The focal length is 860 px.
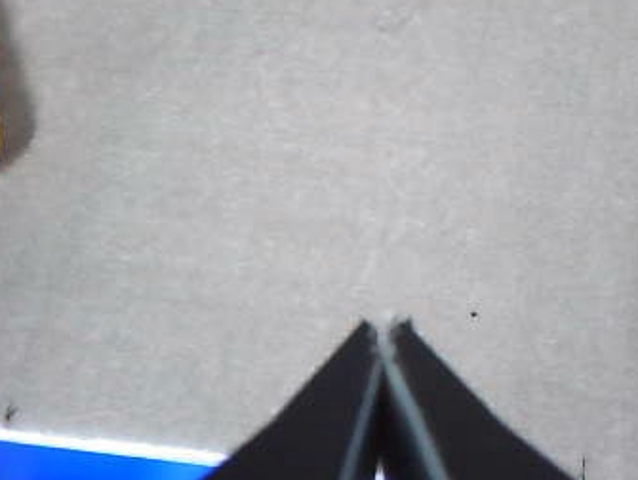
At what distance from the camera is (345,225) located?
0.400m

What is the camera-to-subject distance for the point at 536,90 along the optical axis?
0.409 metres

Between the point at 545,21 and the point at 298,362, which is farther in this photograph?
the point at 545,21

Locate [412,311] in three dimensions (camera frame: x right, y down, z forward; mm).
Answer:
(42, 32, 384)

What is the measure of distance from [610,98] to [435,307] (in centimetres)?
13.5

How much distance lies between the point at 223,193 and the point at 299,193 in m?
0.037

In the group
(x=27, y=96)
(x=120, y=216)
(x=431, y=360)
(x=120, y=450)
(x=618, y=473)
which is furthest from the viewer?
(x=27, y=96)

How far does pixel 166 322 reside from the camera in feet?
1.304

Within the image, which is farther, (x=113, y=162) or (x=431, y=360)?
(x=113, y=162)

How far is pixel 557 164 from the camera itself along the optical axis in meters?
0.396

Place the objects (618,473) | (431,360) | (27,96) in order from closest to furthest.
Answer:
(431,360) → (618,473) → (27,96)

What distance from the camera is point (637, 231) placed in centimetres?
38.1

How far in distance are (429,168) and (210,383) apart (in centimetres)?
13.9

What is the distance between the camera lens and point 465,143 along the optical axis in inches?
15.95

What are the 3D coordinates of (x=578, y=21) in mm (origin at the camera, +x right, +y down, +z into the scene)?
(130, -110, 418)

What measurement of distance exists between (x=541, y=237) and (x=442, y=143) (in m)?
0.065

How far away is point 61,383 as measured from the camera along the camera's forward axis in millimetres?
395

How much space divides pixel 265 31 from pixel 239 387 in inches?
7.10

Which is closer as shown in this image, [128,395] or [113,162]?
[128,395]

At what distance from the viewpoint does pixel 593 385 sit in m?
0.363

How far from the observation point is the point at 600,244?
381mm

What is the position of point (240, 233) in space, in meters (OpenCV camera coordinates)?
(-0.036, -0.003, 0.406)

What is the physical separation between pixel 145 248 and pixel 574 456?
0.212 metres
